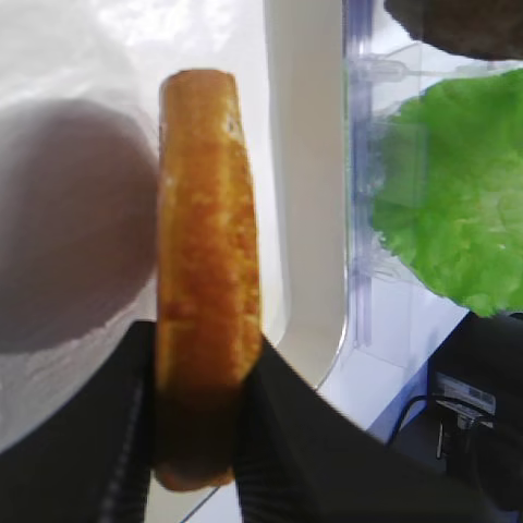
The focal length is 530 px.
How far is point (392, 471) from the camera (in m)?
0.063
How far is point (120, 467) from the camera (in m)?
0.064
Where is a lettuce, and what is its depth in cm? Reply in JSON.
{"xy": [457, 202], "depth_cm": 24.4}
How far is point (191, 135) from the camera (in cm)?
10.1
